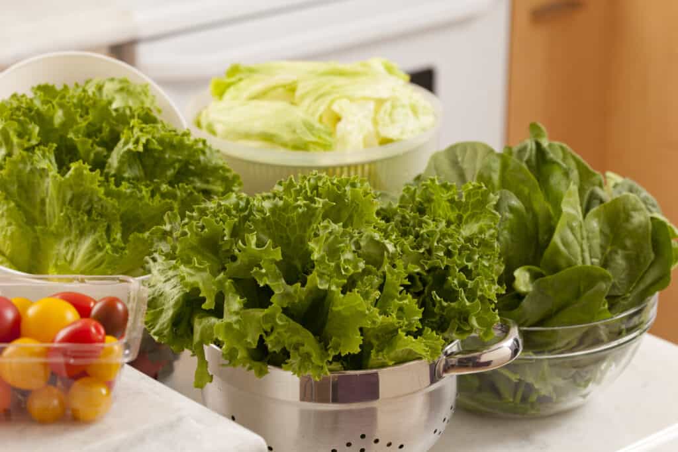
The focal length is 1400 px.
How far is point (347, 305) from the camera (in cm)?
101.7
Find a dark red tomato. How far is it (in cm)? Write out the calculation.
Pixel: (77, 347)
Opposite edges: (53, 372), (99, 323)
Apparent size = √((99 − 53)² + (372 − 323)²) = 67 px
True size ≈ 4.7 cm
Depth = focal length × true size ÷ apparent size = 1400 × 4.7 ÷ 67 = 98.2 cm
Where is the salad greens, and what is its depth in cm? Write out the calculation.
Pixel: (328, 276)
Opposite edges: (151, 289), (501, 262)
Apparent size = √((501 − 151)² + (289 − 262)²) = 351 px
True size ≈ 26.7 cm
Depth = focal length × true size ÷ apparent size = 1400 × 26.7 ÷ 351 = 106.5 cm
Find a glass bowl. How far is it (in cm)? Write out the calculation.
Pixel: (559, 366)
Opposite edges: (463, 407), (655, 316)
Apparent size = √((655 − 463)² + (407 − 316)²) = 212 px
True size ≈ 18.1 cm
Depth = focal length × true size ÷ apparent size = 1400 × 18.1 ÷ 212 = 119.5 cm
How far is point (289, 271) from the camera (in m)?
1.060
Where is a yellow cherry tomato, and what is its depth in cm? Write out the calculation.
Pixel: (48, 318)
Opposite edges: (21, 330), (75, 308)
Apparent size = √((75 − 21)² + (330 − 308)²) = 58 px
True size ≈ 4.2 cm
Depth = focal length × true size ÷ apparent size = 1400 × 4.2 ÷ 58 = 101.4 cm
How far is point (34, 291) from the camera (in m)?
1.069
